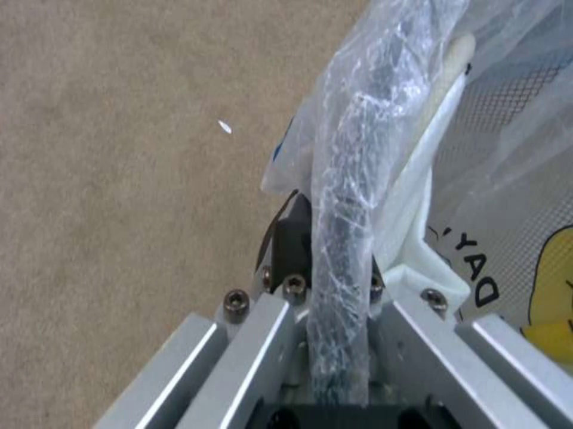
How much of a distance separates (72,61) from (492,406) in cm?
64.9

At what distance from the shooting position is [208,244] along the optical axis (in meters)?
0.44

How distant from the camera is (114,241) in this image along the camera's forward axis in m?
0.42

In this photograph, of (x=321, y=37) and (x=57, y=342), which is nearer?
(x=57, y=342)

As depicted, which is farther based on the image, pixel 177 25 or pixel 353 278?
pixel 177 25

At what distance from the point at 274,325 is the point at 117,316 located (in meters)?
0.39

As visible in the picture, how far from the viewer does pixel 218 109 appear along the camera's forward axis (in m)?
0.52

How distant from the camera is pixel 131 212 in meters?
0.43

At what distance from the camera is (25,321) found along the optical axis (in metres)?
0.37

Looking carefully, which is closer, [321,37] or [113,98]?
[113,98]

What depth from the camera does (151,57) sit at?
537mm

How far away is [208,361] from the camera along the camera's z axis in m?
0.08

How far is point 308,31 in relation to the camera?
61.0cm

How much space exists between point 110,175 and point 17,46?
0.817ft

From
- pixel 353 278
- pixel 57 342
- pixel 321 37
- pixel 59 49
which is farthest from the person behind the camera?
pixel 321 37

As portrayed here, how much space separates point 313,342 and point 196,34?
59.3 cm

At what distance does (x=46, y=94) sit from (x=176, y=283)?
0.33m

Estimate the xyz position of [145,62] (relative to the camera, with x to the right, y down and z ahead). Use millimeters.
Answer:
(-258, -213, 530)

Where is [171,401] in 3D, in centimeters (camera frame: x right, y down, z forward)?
(-2.7, 3.3, 6.8)

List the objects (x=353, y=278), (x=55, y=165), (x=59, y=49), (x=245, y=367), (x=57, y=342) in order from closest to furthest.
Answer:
1. (x=245, y=367)
2. (x=353, y=278)
3. (x=57, y=342)
4. (x=55, y=165)
5. (x=59, y=49)

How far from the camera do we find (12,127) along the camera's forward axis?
17.31 inches

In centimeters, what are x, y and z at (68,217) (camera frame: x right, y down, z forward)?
(-31.5, 0.1, 41.5)
